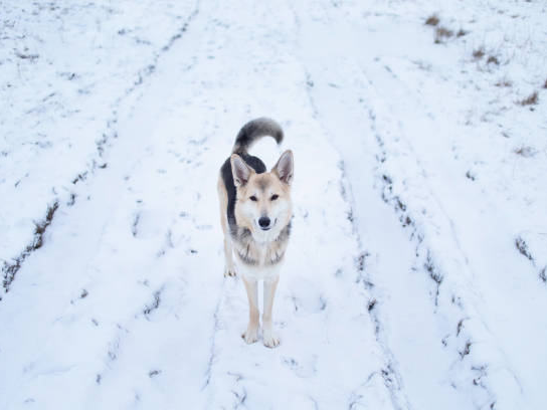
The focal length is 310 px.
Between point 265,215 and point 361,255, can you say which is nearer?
point 265,215

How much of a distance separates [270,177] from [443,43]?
9938mm

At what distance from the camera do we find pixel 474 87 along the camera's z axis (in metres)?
7.44

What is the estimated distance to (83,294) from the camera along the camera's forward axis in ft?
11.5

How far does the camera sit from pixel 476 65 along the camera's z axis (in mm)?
8300

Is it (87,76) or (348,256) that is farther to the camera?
(87,76)

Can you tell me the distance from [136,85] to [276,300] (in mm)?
7033

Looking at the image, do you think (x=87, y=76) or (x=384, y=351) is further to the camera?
(x=87, y=76)

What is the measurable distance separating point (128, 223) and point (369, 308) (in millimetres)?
3418

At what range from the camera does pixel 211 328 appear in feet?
11.1

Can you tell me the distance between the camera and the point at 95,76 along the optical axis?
8.13 m

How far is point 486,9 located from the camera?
37.6 feet

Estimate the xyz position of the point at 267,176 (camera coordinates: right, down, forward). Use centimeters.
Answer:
(-5, -27, 295)

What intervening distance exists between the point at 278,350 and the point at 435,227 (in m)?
2.69

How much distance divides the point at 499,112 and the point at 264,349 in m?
6.66

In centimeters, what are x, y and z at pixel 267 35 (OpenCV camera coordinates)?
(-20, -601, 1111)

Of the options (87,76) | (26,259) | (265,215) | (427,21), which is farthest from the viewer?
(427,21)

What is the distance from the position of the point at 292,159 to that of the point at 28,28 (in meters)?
11.8

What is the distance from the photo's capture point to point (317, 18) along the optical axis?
40.5 feet

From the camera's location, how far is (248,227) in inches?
118

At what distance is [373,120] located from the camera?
6.83m

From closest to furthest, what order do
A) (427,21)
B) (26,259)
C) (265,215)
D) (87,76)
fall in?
(265,215) < (26,259) < (87,76) < (427,21)

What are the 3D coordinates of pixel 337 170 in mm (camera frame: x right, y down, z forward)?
(1131, -614, 5559)
